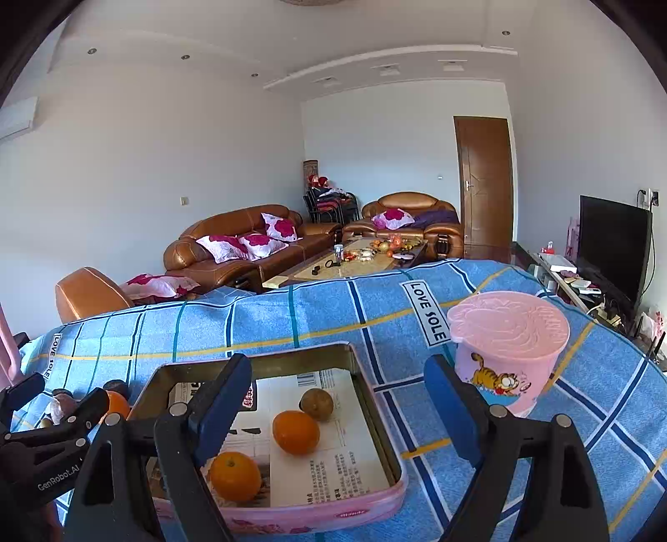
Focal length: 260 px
camera to point (x=183, y=93) distance pls
Reply in plain English. Answer: It's about 1.88 m away.
Is point (x=425, y=110) farther from the camera than point (x=331, y=136), or is it the other way around? Reply in plain English. Answer: Point (x=331, y=136) is farther.
From the camera, how far is point (x=332, y=172)? Reply in plain English. Answer: Point (x=332, y=172) sits about 4.09 m away.
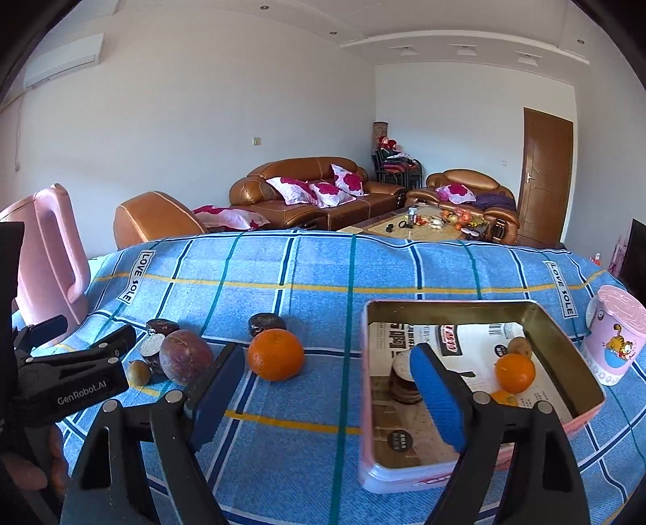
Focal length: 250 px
camera to point (x=273, y=137) distance pls
Reply in plain English. Answer: It's about 2.46 m away.
Is point (x=261, y=179) farther from the camera than point (x=139, y=172), or is it the other way around? Reply in plain English. Answer: Point (x=261, y=179) is farther.
From the camera, how far is point (x=172, y=219)? Reply in plain English. Answer: Point (x=172, y=219) sits about 0.92 m away.
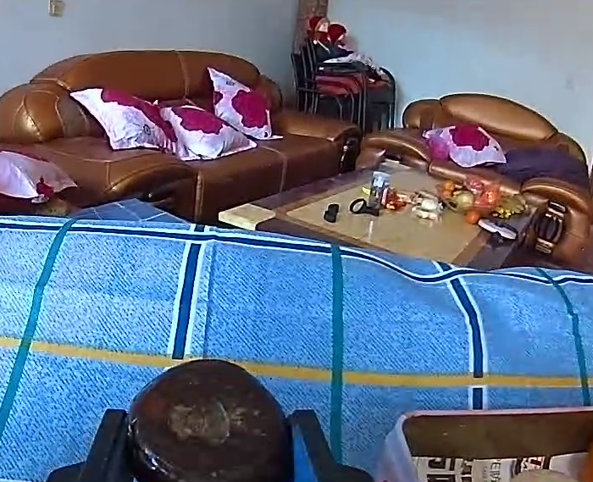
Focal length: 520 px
camera to point (x=239, y=313) distance pls
Reply in plain English. Answer: It's about 0.26 m away.
Is point (x=159, y=80) farther from the camera than point (x=492, y=105), or is it the other way around? Reply in plain English. Answer: Point (x=492, y=105) is farther.
From the camera, how far is point (x=534, y=142)? Reply in plain English. Answer: Point (x=534, y=142) sits about 3.34 m away.
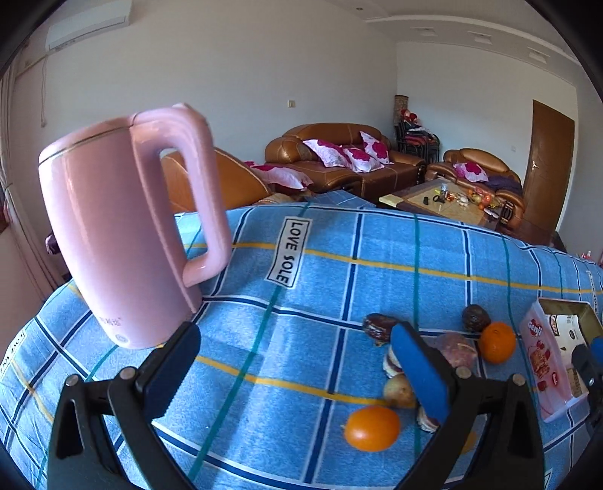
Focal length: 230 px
camera to point (x=329, y=189) distance pls
Reply in plain English. Answer: It's about 1.75 m away.
Is point (x=483, y=182) farther from the camera than point (x=206, y=135), or is it the other way around? Reply in plain English. Answer: Point (x=483, y=182) is farther.
From the camera, how far is point (x=450, y=243)? Reply in plain English. Answer: Point (x=450, y=243) sits about 0.25 m away.
